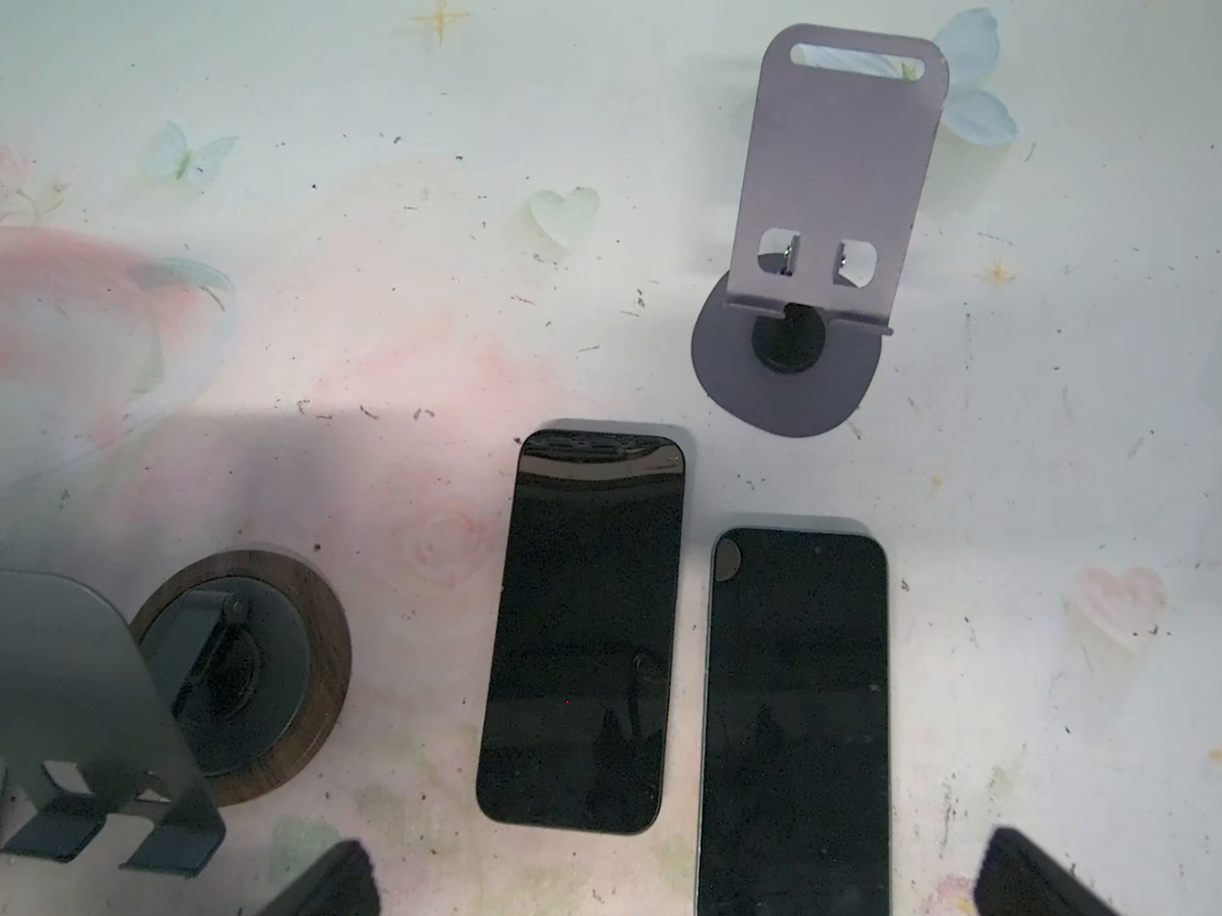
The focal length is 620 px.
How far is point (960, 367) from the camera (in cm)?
28.5
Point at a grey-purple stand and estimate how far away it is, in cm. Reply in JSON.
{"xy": [784, 343], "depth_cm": 28.2}
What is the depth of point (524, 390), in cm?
28.5
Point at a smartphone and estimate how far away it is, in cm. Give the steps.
Location: (570, 768)
Edge pixels: (497, 623), (673, 637)
Size in the image = sqrt((673 - 497)**2 + (637 - 623)**2) = 177 px
True size ~ 7.2 cm
Distance from the camera = focal length * true size / size in the image = 620 * 7.2 / 177 = 25.2 cm
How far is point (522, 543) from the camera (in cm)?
26.1
